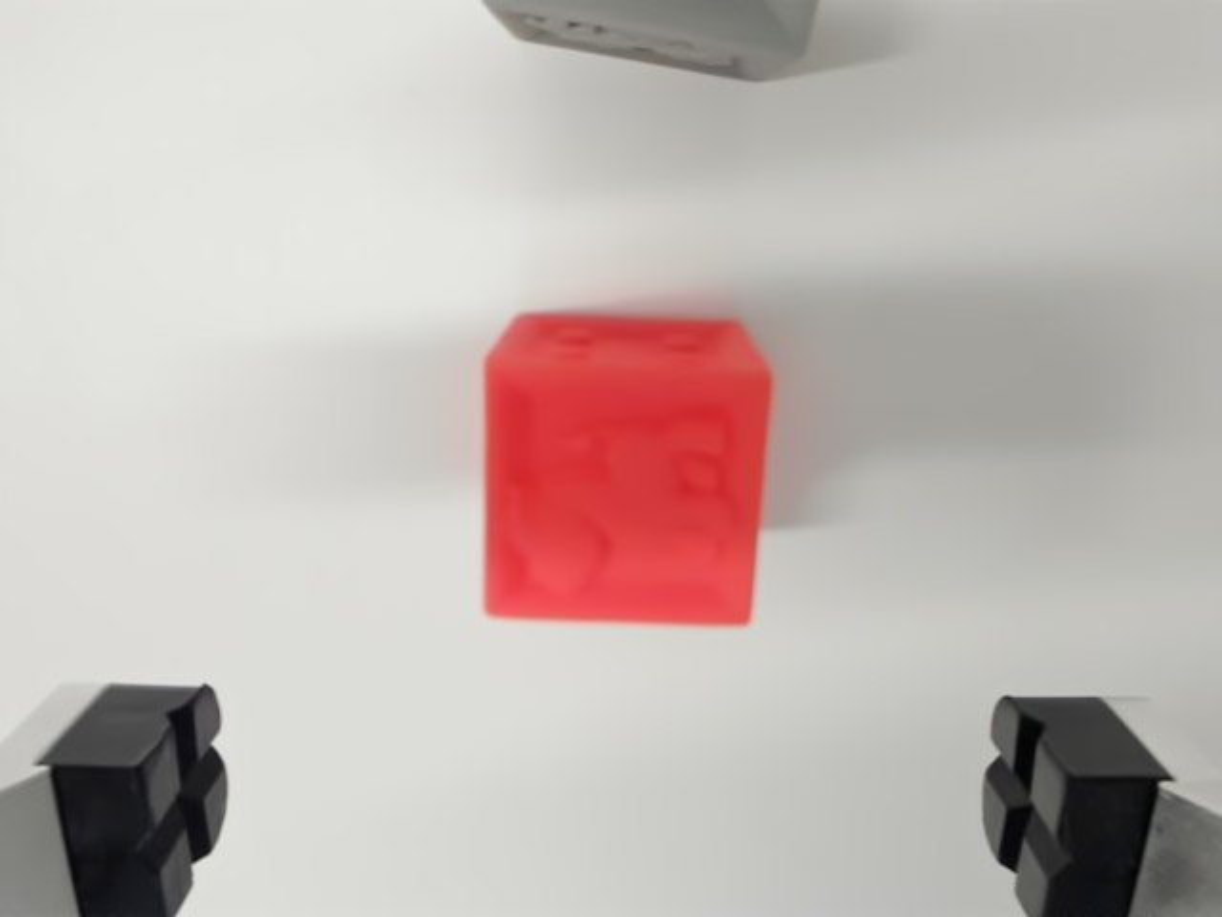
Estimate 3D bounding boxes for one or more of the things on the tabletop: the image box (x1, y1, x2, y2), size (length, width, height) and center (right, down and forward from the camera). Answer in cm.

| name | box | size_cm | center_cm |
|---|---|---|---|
| red cube | [485, 315, 771, 625] | [5.4, 5.2, 5.6] | [0.3, -0.2, 21.1] |

